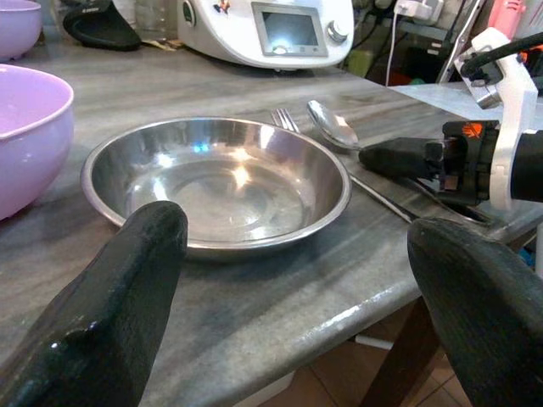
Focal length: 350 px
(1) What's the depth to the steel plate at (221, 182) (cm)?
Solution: 25.2 centimetres
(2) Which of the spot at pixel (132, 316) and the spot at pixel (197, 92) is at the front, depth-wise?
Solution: the spot at pixel (132, 316)
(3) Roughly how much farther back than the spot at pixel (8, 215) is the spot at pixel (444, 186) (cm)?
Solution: 8.1 centimetres
